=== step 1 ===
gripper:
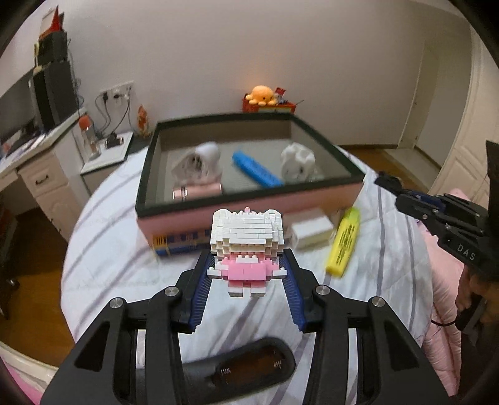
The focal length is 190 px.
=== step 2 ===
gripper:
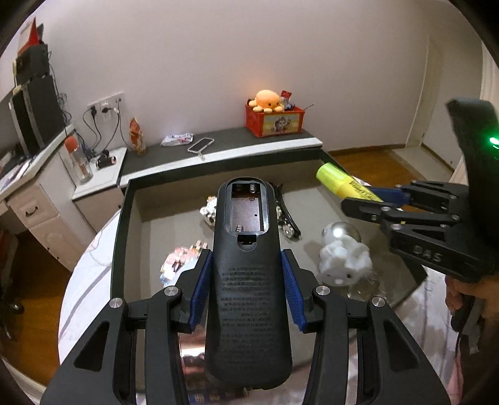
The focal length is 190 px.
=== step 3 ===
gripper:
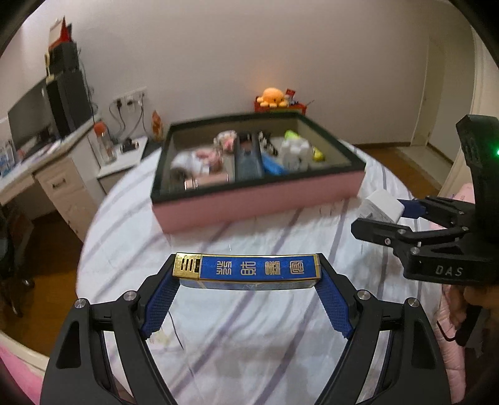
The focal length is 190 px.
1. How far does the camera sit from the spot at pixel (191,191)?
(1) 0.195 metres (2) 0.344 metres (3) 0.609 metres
(1) 0.195 metres
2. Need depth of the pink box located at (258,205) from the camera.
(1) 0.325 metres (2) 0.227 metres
(2) 0.227 metres
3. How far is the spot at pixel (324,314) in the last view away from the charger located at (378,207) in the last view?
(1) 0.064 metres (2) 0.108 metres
(2) 0.108 metres
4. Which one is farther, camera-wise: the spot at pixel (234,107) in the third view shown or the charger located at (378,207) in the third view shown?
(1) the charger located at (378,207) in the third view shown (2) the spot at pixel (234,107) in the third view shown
(2) the spot at pixel (234,107) in the third view shown
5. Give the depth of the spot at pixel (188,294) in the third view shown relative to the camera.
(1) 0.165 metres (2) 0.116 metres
(1) 0.165 metres
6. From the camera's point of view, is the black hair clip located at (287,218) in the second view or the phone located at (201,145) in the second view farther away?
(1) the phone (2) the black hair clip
(1) the phone
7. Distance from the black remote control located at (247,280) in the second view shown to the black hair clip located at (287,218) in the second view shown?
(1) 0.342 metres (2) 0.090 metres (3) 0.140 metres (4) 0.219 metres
(3) 0.140 metres
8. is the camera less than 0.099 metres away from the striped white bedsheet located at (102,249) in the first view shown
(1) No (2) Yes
(1) No
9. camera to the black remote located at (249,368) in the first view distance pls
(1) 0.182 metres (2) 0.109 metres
(2) 0.109 metres
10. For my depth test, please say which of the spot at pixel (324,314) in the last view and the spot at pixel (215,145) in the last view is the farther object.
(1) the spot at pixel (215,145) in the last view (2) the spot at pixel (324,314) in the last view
(1) the spot at pixel (215,145) in the last view
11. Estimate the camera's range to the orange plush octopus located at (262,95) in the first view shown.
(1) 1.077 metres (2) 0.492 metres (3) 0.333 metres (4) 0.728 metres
(1) 1.077 metres
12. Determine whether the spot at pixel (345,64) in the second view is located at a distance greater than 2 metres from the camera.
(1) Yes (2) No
(2) No
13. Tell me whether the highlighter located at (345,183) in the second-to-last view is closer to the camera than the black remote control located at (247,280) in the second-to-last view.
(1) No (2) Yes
(1) No
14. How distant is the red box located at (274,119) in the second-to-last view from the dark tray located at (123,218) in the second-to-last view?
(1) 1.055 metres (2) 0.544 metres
(1) 1.055 metres
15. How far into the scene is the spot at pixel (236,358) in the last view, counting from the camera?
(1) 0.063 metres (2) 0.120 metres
(2) 0.120 metres
